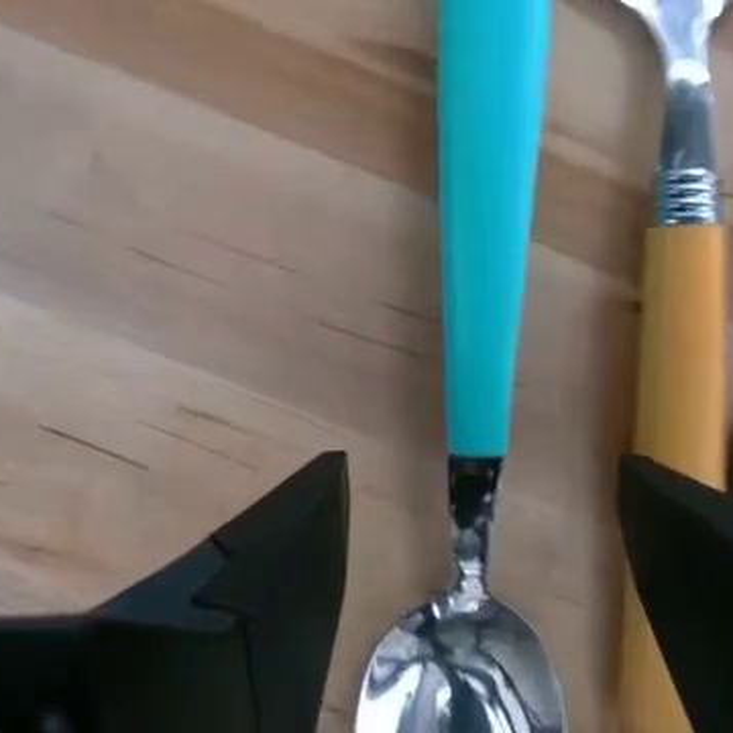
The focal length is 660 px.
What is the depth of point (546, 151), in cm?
11.4
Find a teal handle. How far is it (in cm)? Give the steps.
Position in the image: (487, 214)
Edges: (442, 227), (529, 229)
Size in the image = √((529 − 442)² + (229 − 227)²) = 87 px
Physical size ≈ 1.3 cm
Depth = focal length × physical size ÷ size in the image = 660 × 1.3 ÷ 87 = 9.9 cm
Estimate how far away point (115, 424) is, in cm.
11.5
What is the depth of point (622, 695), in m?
0.119
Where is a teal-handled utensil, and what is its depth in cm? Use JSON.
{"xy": [459, 674], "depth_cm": 11.6}
